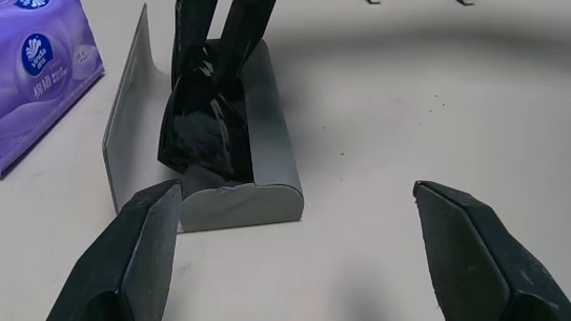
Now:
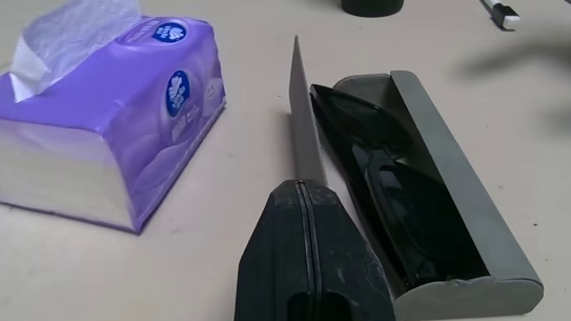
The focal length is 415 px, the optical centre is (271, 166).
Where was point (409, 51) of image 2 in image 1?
[283, 22]
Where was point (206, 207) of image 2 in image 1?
[67, 155]
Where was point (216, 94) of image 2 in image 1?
[89, 60]
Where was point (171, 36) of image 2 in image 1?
[33, 4]
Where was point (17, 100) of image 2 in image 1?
out of view
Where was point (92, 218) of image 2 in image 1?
out of view
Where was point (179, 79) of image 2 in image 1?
[38, 41]
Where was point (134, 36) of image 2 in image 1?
out of view
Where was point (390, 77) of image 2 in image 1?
hidden
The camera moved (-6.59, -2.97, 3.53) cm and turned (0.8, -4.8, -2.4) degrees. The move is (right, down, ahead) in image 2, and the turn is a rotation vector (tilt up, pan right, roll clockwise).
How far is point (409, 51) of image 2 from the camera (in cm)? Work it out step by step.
In image 1: (283, 22)
Lens distortion: small
With the camera's turn undone = (283, 22) rotated by (-0.8, 4.8, 2.4) degrees = (324, 29)
Shift in x = 324 − 409 = -85 px
Pixels from centre = 324 − 271 = 53 px
Depth = (focal length × move right − pixels from centre × move ahead) ÷ shift = (415 × (-6.59) − 53 × 3.53) ÷ (-85) = (-2734.85 − 187.09) ÷ (-85) = -2921.94 ÷ (-85) = 34.4 cm
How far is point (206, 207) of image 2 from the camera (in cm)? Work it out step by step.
In image 1: (67, 155)
Lens distortion: small
With the camera's turn undone = (67, 155) rotated by (-0.8, 4.8, 2.4) degrees = (109, 154)
Shift in x = 109 − 206 = -97 px
Pixels from centre = 109 − 271 = -162 px
Depth = (focal length × move right − pixels from centre × move ahead) ÷ shift = (415 × (-6.59) − (-162) × 3.53) ÷ (-97) = (-2734.85 − (-571.86)) ÷ (-97) = -2162.99 ÷ (-97) = 22.3 cm
